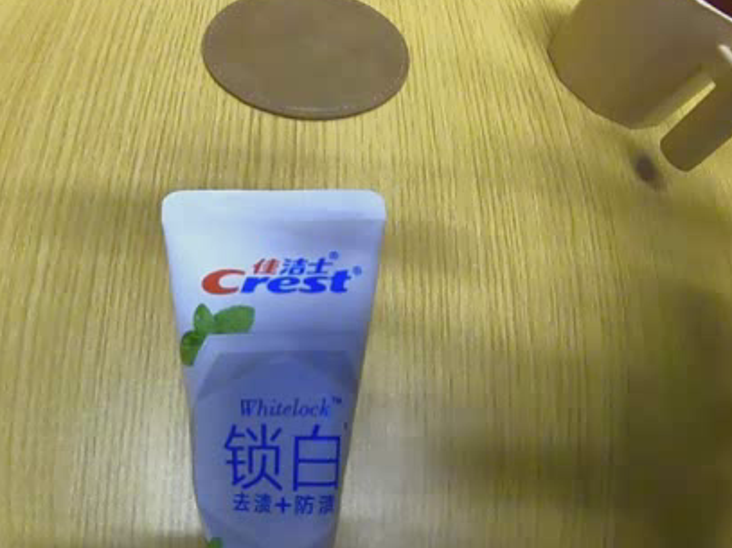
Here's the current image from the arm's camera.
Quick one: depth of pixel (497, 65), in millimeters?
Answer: It's roughly 226 mm from the lens.
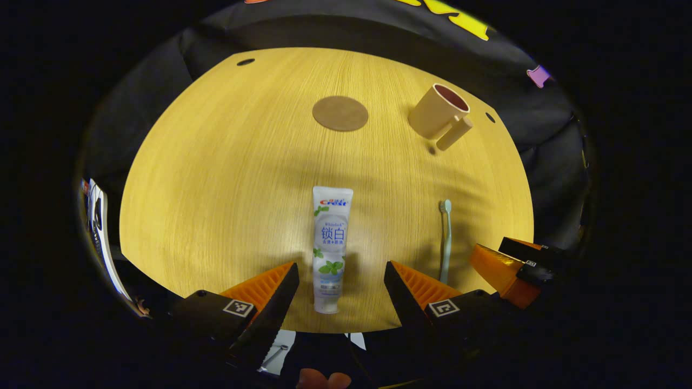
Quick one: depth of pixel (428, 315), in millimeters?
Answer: It's roughly 64 mm from the lens.
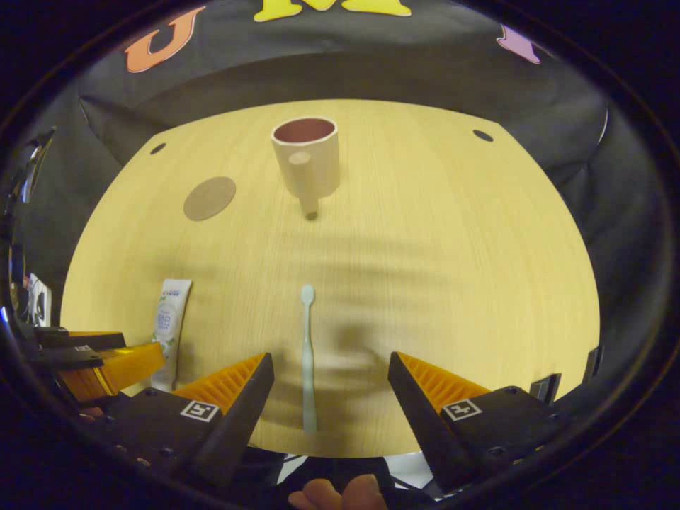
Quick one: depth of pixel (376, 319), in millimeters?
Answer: It's roughly 222 mm from the lens.
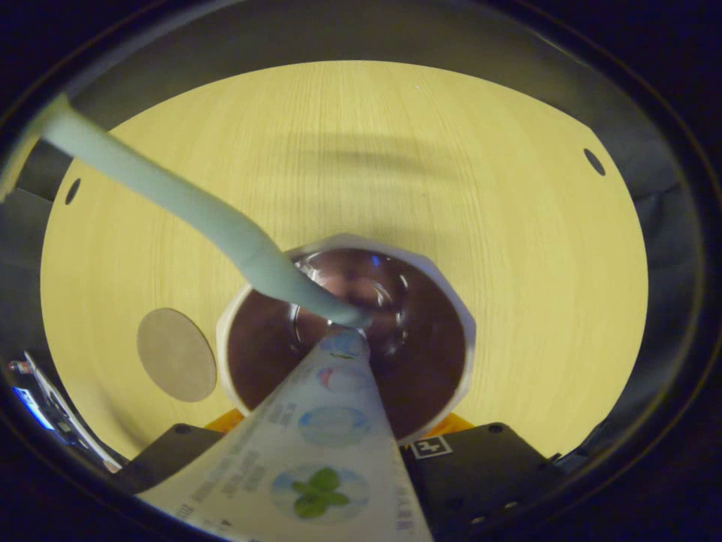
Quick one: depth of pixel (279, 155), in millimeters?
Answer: It's roughly 175 mm from the lens.
